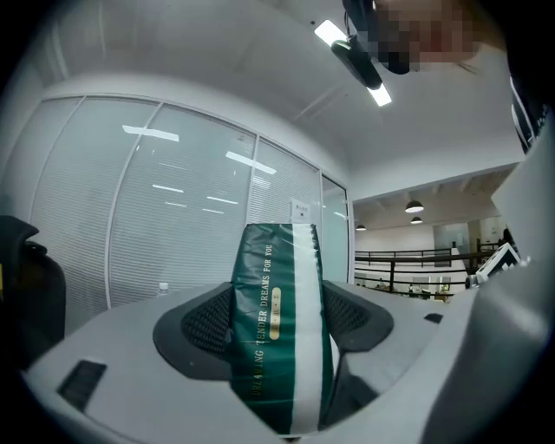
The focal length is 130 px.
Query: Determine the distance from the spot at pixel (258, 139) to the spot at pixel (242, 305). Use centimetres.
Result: 163.9 cm
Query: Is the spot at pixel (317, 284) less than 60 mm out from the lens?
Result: nope
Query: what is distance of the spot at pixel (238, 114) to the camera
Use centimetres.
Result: 128.9 cm
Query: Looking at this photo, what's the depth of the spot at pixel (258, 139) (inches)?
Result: 53.9 in
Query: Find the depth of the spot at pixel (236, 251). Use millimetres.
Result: 1071 mm
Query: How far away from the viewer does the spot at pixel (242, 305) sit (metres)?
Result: 0.075 m
